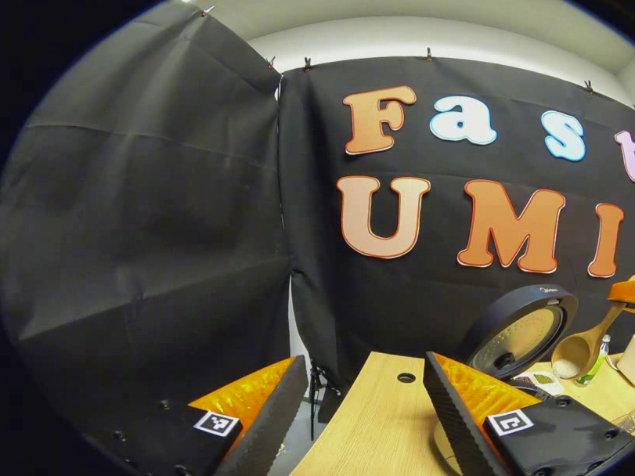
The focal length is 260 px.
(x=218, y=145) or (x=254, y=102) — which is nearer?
(x=218, y=145)

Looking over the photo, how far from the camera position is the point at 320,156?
96.6cm

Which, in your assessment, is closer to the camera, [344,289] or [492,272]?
[492,272]

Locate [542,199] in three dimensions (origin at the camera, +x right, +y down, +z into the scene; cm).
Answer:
(71.2, -16.3, 56.1)

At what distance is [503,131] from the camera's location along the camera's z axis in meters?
0.613

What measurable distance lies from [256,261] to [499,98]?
43.78 inches

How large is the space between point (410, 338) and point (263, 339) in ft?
1.828

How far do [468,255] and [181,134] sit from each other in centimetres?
94.0

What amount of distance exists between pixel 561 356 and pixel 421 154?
30.21 inches

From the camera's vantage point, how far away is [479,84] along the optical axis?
2.069 ft

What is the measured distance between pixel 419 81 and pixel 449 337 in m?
1.116

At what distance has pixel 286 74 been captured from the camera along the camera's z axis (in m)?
0.978

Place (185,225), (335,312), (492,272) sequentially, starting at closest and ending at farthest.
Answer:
(185,225)
(492,272)
(335,312)

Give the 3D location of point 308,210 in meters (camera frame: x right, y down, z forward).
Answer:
(-0.039, -0.124, 0.984)

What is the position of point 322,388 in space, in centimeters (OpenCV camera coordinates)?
(-0.7, 91.6, 112.9)

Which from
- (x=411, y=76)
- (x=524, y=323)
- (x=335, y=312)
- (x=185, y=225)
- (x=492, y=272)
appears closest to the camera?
(x=524, y=323)

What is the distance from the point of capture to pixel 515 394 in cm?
6.1

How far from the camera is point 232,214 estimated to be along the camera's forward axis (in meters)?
0.741

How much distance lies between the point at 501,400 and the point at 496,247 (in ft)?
2.500

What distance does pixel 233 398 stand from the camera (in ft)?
0.290

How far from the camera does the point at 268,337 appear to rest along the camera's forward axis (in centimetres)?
87.8

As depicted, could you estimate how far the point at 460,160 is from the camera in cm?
69.4

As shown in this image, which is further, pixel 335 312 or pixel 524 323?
pixel 335 312
